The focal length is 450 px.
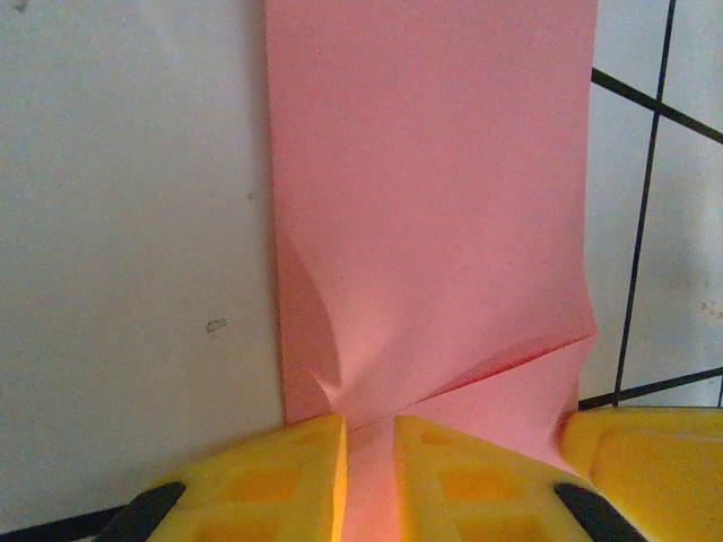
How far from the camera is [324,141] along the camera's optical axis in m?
0.084

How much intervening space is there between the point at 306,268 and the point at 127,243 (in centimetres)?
3.1

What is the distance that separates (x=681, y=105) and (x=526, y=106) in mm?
86

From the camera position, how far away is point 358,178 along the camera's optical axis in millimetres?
89

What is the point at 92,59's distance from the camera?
6.3 cm

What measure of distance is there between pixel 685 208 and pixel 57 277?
19.9 centimetres

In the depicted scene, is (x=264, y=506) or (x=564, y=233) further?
(x=564, y=233)

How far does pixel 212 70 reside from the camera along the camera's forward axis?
0.072 metres

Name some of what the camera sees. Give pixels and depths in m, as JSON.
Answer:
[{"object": "paper", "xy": [429, 203], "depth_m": 0.099}]

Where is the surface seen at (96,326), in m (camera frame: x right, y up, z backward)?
(-0.040, -0.008, -0.067)

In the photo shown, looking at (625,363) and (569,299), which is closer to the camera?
(569,299)

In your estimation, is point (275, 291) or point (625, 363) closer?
point (275, 291)

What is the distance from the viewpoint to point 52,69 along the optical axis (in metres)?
0.060

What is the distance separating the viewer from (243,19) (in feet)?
0.240

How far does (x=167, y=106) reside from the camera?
0.225 feet

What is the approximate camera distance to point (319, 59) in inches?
3.19

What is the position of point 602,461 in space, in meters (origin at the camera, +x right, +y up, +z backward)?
(0.062, -0.048, -0.113)
